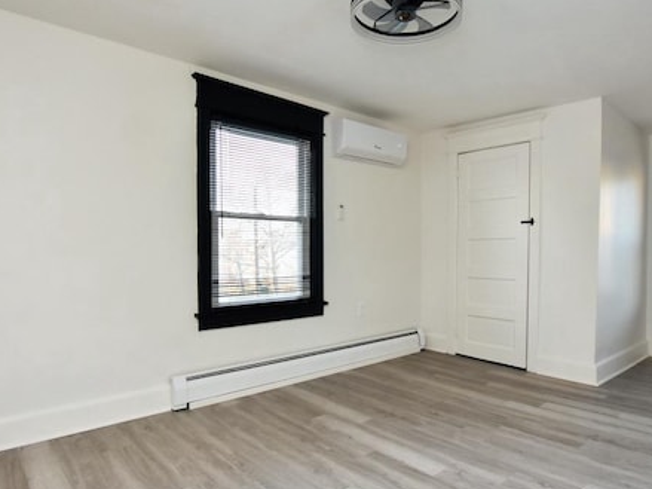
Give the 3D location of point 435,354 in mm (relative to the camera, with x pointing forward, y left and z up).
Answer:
(4696, -1209, -1208)

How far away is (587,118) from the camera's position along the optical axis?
3.73 metres

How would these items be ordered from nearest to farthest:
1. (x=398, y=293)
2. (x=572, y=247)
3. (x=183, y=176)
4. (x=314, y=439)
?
(x=314, y=439) < (x=183, y=176) < (x=572, y=247) < (x=398, y=293)

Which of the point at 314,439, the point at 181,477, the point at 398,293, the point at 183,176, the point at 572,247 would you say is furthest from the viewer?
the point at 398,293

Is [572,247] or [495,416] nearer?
[495,416]

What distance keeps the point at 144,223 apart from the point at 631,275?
453cm

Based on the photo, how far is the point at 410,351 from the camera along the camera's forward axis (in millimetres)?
4743

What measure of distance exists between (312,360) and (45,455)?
1.99 metres

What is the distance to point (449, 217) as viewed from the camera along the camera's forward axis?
4753mm

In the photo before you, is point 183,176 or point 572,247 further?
point 572,247

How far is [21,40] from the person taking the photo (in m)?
2.64

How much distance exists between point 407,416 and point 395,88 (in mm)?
2542

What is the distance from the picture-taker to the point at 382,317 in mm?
4583

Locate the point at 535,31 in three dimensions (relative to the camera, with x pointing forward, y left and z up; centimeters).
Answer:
(263, -125, 126)

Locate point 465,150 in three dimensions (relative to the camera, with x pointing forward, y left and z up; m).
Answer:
(4.61, -1.48, 0.98)

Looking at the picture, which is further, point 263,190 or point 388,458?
point 263,190

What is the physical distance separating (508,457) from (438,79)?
2659 mm

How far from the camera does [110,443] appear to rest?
100 inches

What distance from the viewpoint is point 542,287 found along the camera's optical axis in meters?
4.00

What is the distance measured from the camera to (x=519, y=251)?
4180mm

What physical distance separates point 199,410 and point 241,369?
428 millimetres

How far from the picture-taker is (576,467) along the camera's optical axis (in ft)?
7.13

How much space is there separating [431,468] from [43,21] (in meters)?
3.31
